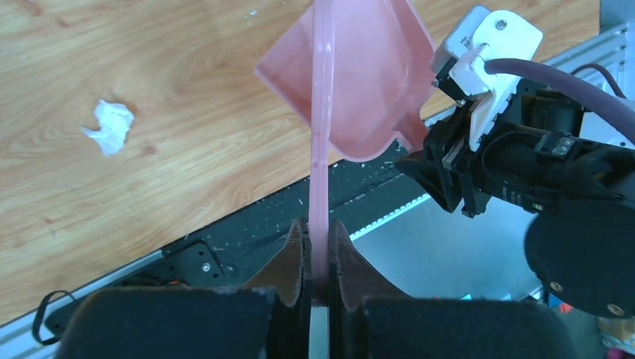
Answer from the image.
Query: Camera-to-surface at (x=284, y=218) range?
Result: Its depth is about 45.7 centimeters.
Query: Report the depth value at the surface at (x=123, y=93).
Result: It's 34.4 centimeters away.
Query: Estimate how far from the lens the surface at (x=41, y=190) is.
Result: 34.3 centimeters, roughly.
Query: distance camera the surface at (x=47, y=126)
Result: Around 32.8 centimeters.
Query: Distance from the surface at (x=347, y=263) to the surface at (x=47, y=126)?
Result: Estimated: 38.4 centimeters.
